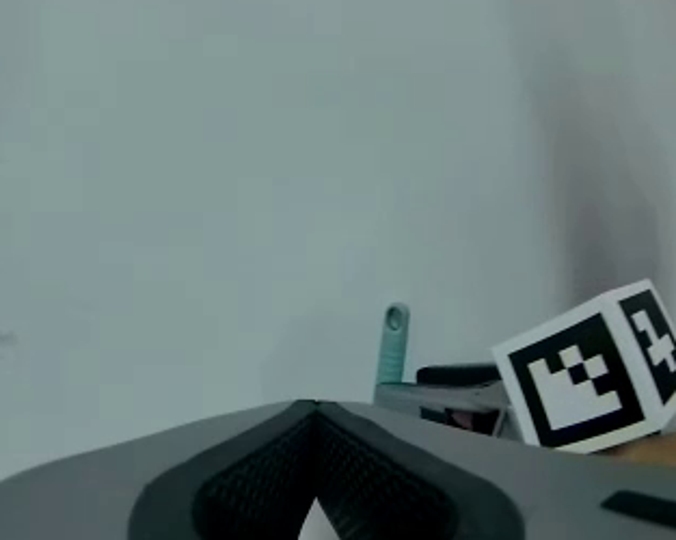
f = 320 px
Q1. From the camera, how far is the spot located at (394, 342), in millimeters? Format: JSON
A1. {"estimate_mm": 315}

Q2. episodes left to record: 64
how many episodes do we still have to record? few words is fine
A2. 64 episodes left

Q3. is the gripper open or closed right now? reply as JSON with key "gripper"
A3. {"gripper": "closed"}

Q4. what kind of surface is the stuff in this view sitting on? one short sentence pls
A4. It's a plain, smooth, pale grey-white surface.

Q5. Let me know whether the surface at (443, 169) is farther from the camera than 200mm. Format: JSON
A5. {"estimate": true}

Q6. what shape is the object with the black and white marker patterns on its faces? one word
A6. Cube

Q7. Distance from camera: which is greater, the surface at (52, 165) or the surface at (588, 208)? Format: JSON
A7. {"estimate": "surface at (588, 208)"}

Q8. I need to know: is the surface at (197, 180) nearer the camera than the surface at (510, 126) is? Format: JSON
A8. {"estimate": true}

